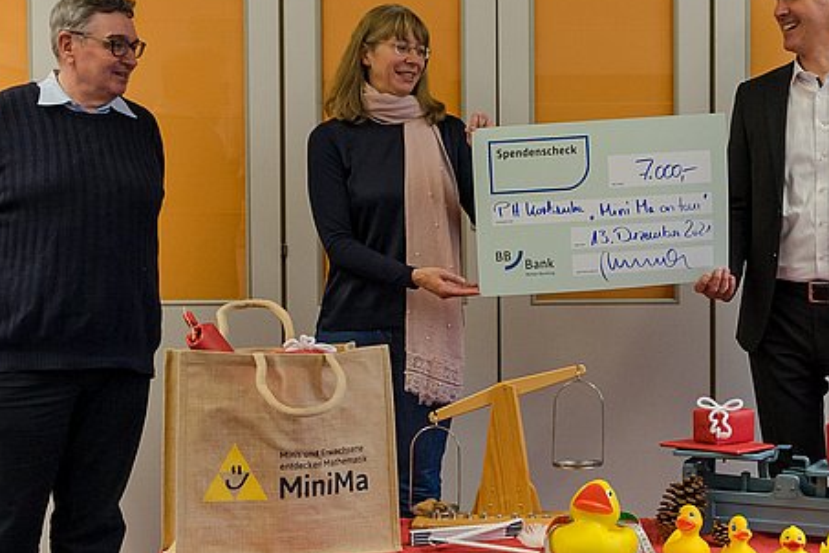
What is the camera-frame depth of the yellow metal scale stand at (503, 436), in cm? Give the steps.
Opposite edges: (412, 525), (584, 366)
Real size across the line of sight ≈ 42.2 cm
Apparent size = √((584 - 412)² + (525 - 366)²) = 234 px
Focal length ≈ 1370 px
Distance = focal length × real size / apparent size = 1370 × 42.2 / 234 = 247.1 cm
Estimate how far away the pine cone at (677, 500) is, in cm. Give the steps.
Opposite edges: (654, 518), (706, 487)
Real size across the line of sight ≈ 10.2 cm
Apparent size = √((706 - 654)² + (518 - 487)²) = 61 px
Distance = focal length × real size / apparent size = 1370 × 10.2 / 61 = 229.1 cm
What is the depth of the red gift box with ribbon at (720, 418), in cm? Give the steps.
Opposite edges: (692, 421), (756, 421)
Real size across the line of sight ≈ 11.1 cm
Apparent size = 756 - 692 = 64 px
Distance = focal length × real size / apparent size = 1370 × 11.1 / 64 = 237.6 cm
